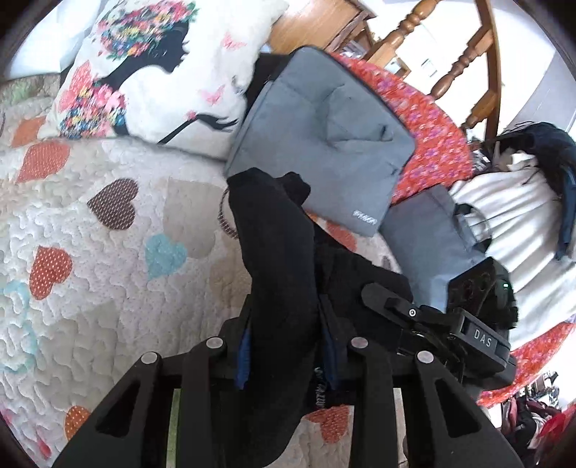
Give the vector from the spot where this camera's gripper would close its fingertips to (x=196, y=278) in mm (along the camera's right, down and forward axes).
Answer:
(-102, 7, 105)

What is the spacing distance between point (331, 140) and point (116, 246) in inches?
14.66

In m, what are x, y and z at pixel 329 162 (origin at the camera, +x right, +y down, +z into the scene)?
(0.081, -0.151, 0.393)

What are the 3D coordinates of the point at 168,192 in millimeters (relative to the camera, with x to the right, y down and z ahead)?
(-164, -70, 271)

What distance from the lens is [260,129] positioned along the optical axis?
12.67 inches

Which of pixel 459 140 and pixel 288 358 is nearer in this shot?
pixel 288 358

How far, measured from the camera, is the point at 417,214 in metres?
0.552

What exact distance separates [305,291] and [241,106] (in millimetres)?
331

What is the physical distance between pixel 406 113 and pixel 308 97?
0.830ft

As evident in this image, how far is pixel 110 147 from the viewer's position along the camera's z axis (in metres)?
0.231

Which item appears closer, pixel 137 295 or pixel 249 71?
pixel 137 295

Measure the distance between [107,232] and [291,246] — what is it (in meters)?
0.229

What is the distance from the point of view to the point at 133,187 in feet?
0.782

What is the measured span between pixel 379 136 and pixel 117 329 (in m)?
0.528

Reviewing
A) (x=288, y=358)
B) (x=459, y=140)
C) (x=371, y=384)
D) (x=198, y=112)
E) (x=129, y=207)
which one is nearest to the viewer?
(x=371, y=384)

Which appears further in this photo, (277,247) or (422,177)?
(422,177)

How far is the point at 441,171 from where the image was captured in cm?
52.6

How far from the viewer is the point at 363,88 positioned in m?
0.322

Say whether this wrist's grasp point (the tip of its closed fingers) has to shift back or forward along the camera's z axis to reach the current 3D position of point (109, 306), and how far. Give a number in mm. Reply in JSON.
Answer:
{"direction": "forward", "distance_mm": 31}

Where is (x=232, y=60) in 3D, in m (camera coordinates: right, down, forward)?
(-0.083, -0.280, 0.247)

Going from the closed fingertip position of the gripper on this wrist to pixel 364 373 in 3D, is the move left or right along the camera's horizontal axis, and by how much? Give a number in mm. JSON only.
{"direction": "right", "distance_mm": 25}

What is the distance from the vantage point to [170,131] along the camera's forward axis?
10.47 inches

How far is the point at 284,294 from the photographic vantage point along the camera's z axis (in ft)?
0.311

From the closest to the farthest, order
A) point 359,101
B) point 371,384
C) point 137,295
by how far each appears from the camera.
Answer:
point 371,384
point 137,295
point 359,101

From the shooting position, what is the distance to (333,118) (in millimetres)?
346

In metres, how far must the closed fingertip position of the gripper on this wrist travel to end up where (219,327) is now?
0.125

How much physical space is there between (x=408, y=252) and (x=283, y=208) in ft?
1.768
